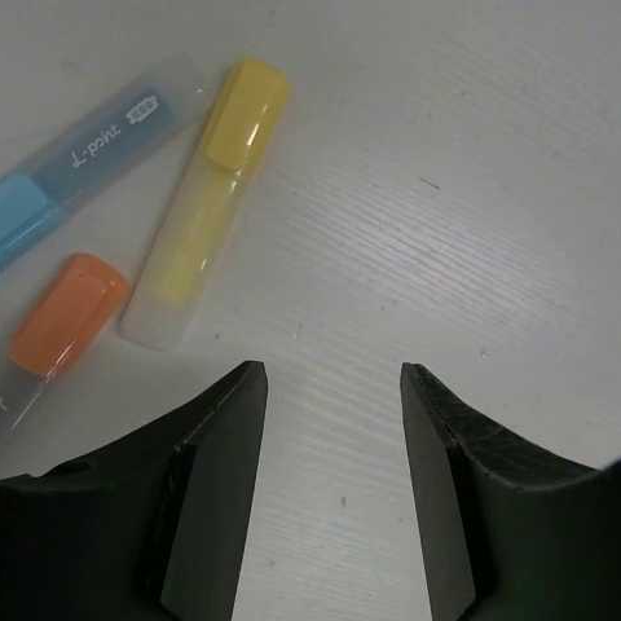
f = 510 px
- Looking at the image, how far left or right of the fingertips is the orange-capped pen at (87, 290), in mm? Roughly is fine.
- 89 millimetres to the left.
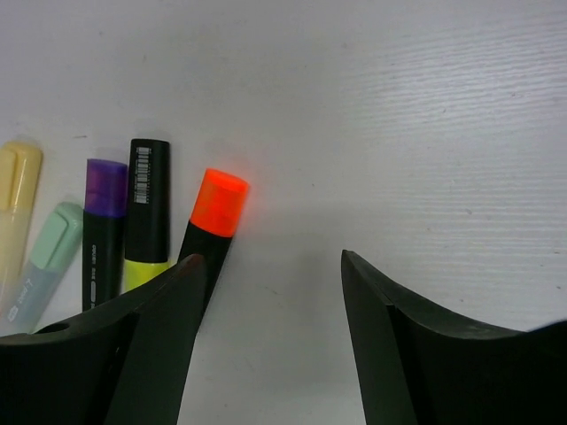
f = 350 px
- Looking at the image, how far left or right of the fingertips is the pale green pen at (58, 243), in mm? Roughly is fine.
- 139 millimetres to the left.
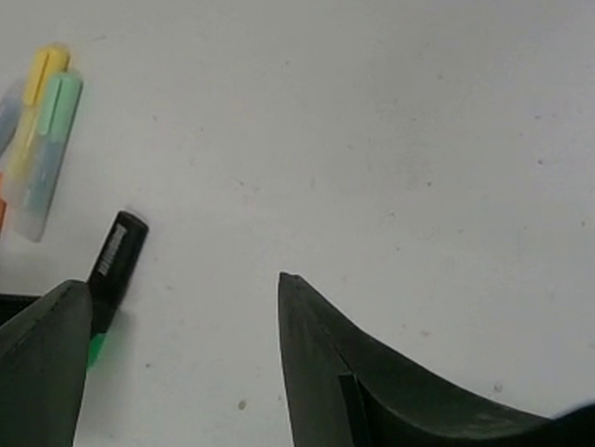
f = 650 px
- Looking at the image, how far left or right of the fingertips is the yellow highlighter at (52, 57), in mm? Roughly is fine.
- 99 millimetres to the left.
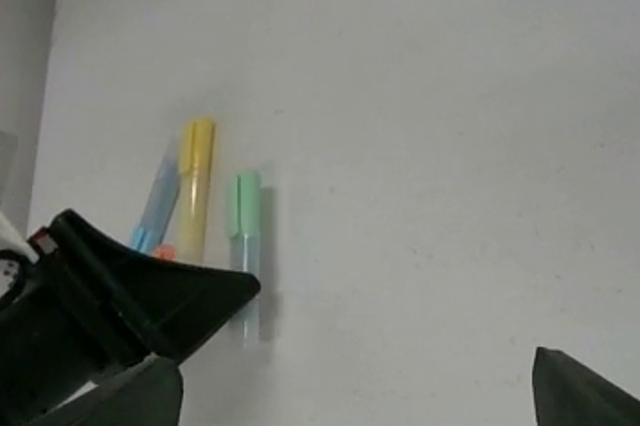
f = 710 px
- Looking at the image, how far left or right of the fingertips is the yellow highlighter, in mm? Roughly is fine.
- 129 millimetres to the left.
